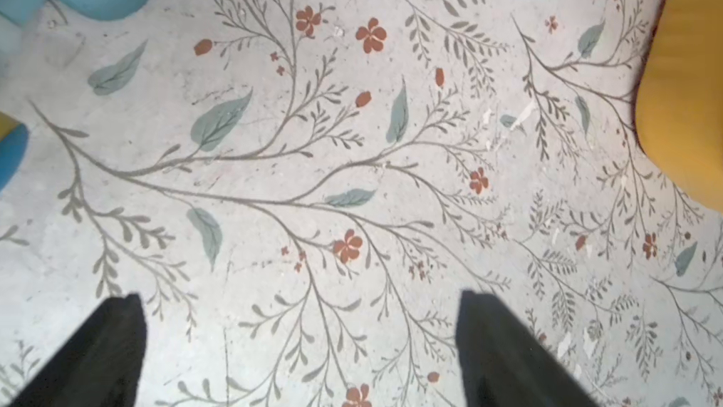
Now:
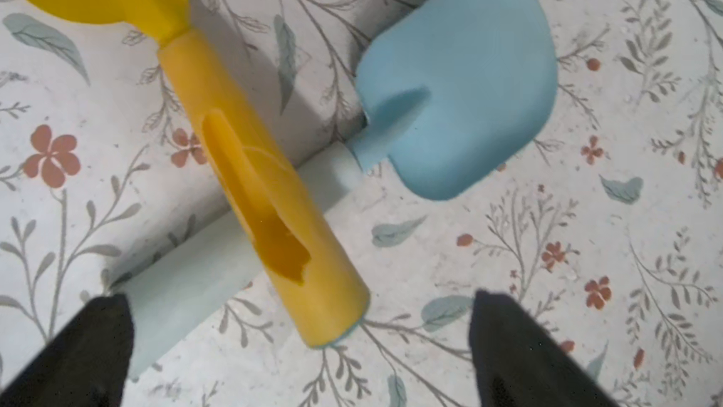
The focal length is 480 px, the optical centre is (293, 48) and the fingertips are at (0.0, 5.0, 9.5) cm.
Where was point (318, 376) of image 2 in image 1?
[104, 250]
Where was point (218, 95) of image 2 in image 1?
out of view
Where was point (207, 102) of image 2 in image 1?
out of view
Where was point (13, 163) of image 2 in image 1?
out of view
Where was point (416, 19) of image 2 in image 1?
out of view
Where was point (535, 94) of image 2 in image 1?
out of view
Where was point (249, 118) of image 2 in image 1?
out of view
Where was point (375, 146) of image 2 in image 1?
out of view
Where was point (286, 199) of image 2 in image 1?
out of view
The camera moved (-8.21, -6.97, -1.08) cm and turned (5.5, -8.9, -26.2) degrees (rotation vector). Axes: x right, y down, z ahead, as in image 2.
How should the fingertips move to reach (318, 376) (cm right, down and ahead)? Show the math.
Same point in image 1: (104, 250)
Lens distortion: small
Without the rotation = (104, 250) rotated by (-5.5, 8.9, 26.2) degrees = (102, 204)
Disparity in x = 102 - 318 = -216 px
Pixels from centre = 102 - 293 = -191 px
Depth = (focal length · move right - pixels from centre · move ahead) / disparity = (480 · (-8.21) - (-191) · (-1.08)) / (-216) = (-3940.8 - 206.28) / (-216) = -4147.08 / (-216) = 19.2 cm
Right of the camera ≈ 1.0 cm
Down from the camera ≈ 12.3 cm
From the fingertips = (right, down, depth) - fingertips = (1.0, 12.3, 19.2) - (0.0, 5.0, 9.5) = (1.0, 7.3, 9.7) cm
If I closed now, would that point be between the fingertips? no
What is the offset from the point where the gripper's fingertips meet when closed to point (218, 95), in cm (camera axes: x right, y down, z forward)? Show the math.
Same point in image 1: out of view, so can't triangulate
Depth by eye ≈ 15.0 cm
Right of the camera = (x - centre x) · depth / focal length = (218 - 293) · 15.0 / 480 = -2.3 cm
Down from the camera = (y - centre y) · depth / focal length = (95 - 48) · 15.0 / 480 = 1.5 cm
From the fingertips = (right, down, depth) - fingertips = (-2.3, 1.5, 15.0) - (0.0, 5.0, 9.5) = (-2.3, -3.5, 5.5) cm
If I closed now, would that point be between the fingertips? no
